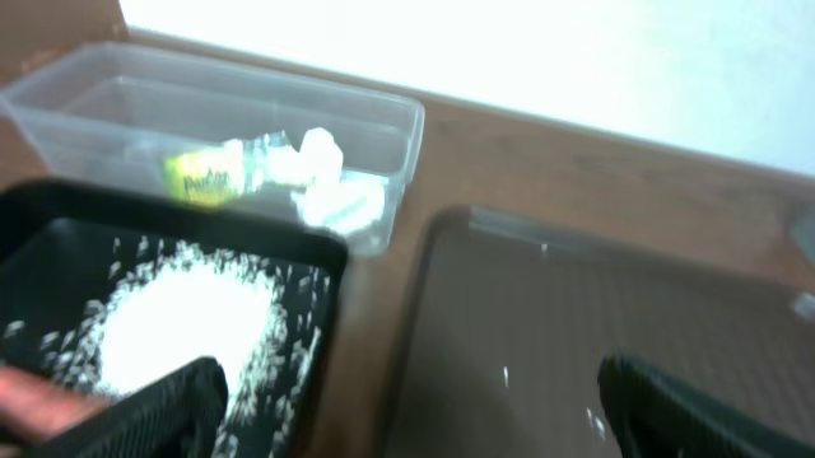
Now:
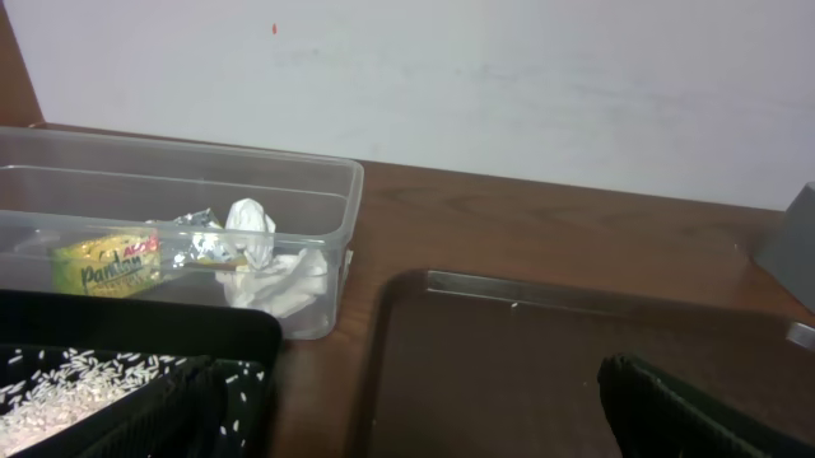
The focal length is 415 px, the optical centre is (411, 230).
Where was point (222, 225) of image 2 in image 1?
[297, 150]
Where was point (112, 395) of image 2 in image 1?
[216, 281]
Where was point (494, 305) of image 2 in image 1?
[526, 246]
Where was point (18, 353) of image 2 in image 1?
[144, 239]
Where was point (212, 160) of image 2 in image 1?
[288, 88]
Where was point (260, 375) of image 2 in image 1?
[327, 280]
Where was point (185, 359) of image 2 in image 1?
[267, 260]
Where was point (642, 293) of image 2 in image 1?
[665, 249]
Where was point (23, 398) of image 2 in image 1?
[154, 274]
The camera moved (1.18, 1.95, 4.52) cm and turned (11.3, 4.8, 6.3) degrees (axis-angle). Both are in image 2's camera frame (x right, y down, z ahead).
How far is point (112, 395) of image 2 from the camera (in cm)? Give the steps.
In image 1: (216, 281)
Lens distortion: small
Corrected for the turn = (216, 281) rotated by (-11.3, -4.8, -6.3) degrees = (172, 397)
Shift in x = 172 - 112 = 60 px
Pixels from centre = 172 - 411 = -239 px
Depth = (focal length * move right - pixels from centre * move ahead) / shift = (415 * 1.18 - (-239) * 4.52) / 60 = (489.7 - (-1080.28)) / 60 = 1569.98 / 60 = 26.2 cm
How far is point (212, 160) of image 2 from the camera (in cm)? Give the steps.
In image 1: (288, 88)
Lens distortion: small
Corrected for the turn = (288, 88) rotated by (-11.3, -4.8, -6.3) degrees = (245, 188)
Shift in x = 245 - 212 = 33 px
Pixels from centre = 245 - 411 = -166 px
Depth = (focal length * move right - pixels from centre * move ahead) / shift = (415 * 1.18 - (-166) * 4.52) / 33 = (489.7 - (-750.32)) / 33 = 1240.02 / 33 = 37.6 cm
